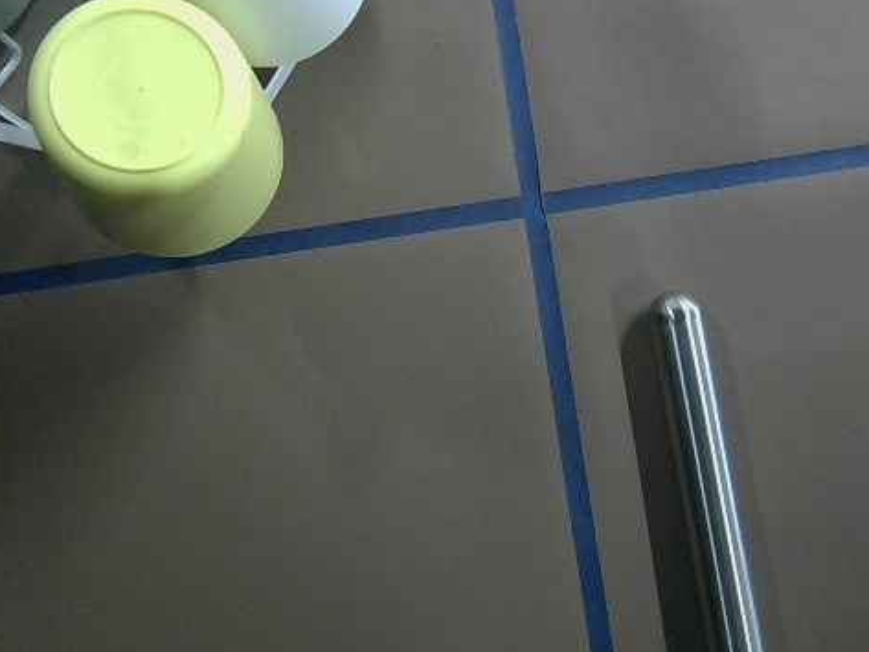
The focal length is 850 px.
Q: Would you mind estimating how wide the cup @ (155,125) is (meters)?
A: ~0.057 m
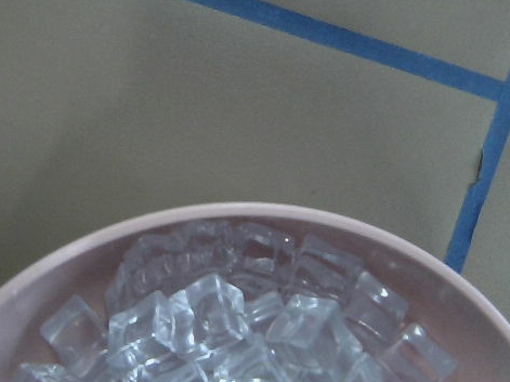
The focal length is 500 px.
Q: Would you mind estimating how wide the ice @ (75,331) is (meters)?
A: ~0.025 m
